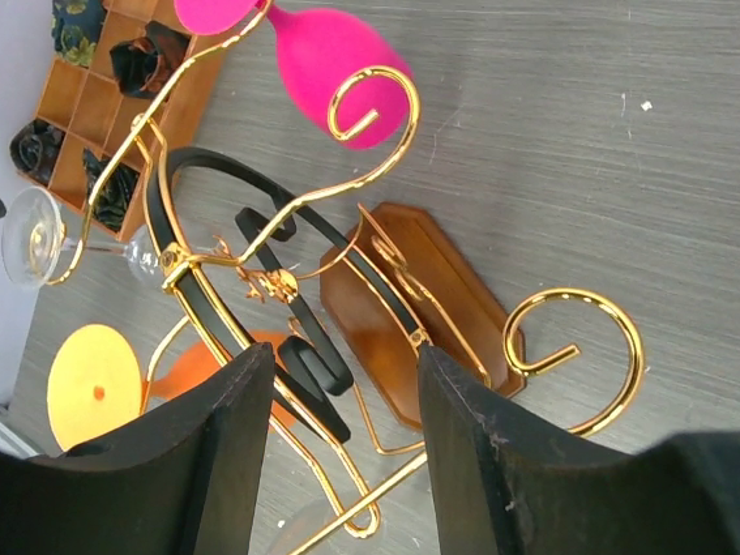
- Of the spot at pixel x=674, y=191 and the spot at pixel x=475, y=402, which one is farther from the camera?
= spot at pixel x=674, y=191
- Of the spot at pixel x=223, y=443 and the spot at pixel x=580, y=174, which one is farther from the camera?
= spot at pixel x=580, y=174
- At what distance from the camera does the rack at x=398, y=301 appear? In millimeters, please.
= 466
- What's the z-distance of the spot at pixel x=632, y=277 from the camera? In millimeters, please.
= 411
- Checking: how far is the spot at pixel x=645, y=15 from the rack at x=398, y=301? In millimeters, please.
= 309
